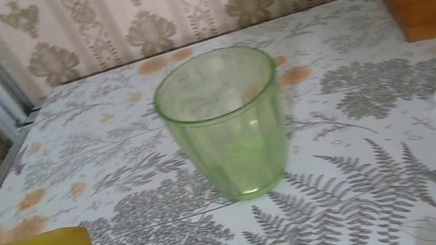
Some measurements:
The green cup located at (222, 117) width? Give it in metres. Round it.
0.07 m
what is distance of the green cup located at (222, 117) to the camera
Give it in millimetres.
210 mm
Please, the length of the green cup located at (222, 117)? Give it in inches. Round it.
4 in
